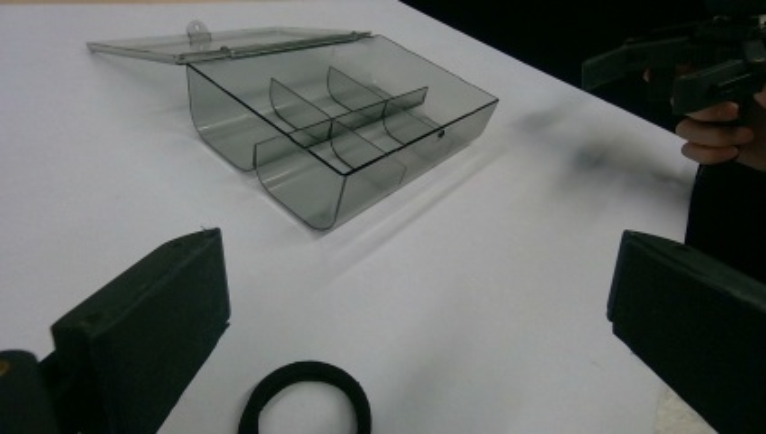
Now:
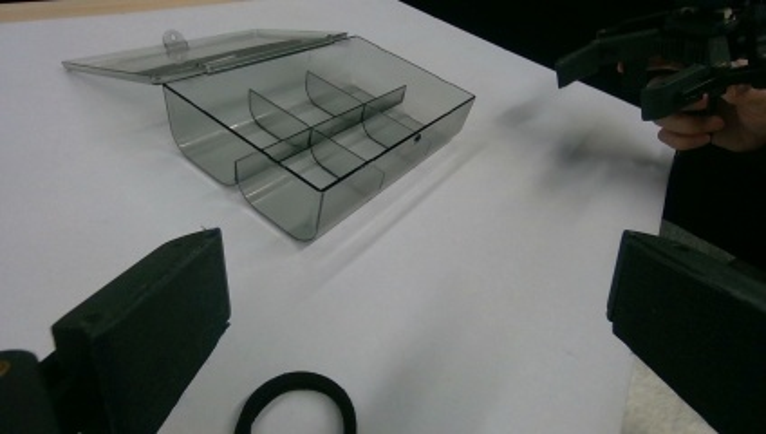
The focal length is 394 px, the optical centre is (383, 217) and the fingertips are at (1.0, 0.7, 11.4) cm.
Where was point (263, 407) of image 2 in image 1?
[272, 397]
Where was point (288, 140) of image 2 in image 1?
[307, 129]
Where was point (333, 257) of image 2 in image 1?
[349, 249]
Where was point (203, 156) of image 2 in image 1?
[221, 140]
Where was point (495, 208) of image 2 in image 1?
[514, 212]
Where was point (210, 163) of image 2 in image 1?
[228, 148]
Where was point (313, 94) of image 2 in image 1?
[334, 91]
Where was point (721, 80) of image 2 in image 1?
[759, 76]
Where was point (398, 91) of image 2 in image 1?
[420, 91]
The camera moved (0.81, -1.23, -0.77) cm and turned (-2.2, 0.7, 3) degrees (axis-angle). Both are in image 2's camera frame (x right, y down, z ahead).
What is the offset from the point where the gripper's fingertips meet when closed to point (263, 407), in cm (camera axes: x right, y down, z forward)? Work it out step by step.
Same point in image 1: (272, 397)
Lens distortion: small
With the camera's turn undone = (272, 397) rotated by (2.2, -0.7, -3) degrees = (278, 385)
Parallax in y = 385 - 407 = -22 px
Pixels from centre = 385 - 217 = 168 px
Depth = (focal length * move down - pixels from centre * move ahead) / parallax = (394 * (-1.23) - 168 * (-0.77)) / (-22) = (-484.62 - (-129.36)) / (-22) = -355.26 / (-22) = 16.1 cm
Right of the camera = (x - centre x) * depth / focal length = (263 - 383) * 16.1 / 394 = -4.9 cm
Down from the camera = (y - centre y) * depth / focal length = (407 - 217) * 16.1 / 394 = 7.8 cm
From the fingertips = (right, down, depth) - fingertips = (-4.9, 7.8, 16.1) - (1.0, 0.7, 11.4) = (-5.9, 7.1, 4.7) cm
Would the fingertips close on that exact spot? no
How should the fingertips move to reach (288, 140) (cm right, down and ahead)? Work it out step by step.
Same point in image 1: (307, 129)
Lens distortion: small
With the camera's turn undone = (307, 129) rotated by (2.2, -0.7, -3) degrees = (296, 117)
Parallax in y = 117 - 140 = -23 px
Pixels from centre = 117 - 217 = -100 px
Depth = (focal length * move down - pixels from centre * move ahead) / parallax = (394 * (-1.23) - (-100) * (-0.77)) / (-23) = (-484.62 - 77) / (-23) = -561.62 / (-23) = 24.4 cm
Right of the camera = (x - centre x) * depth / focal length = (288 - 383) * 24.4 / 394 = -5.9 cm
Down from the camera = (y - centre y) * depth / focal length = (140 - 217) * 24.4 / 394 = -4.8 cm
From the fingertips = (right, down, depth) - fingertips = (-5.9, -4.8, 24.4) - (1.0, 0.7, 11.4) = (-6.9, -5.5, 13.0) cm
Would the fingertips close on that exact spot? no
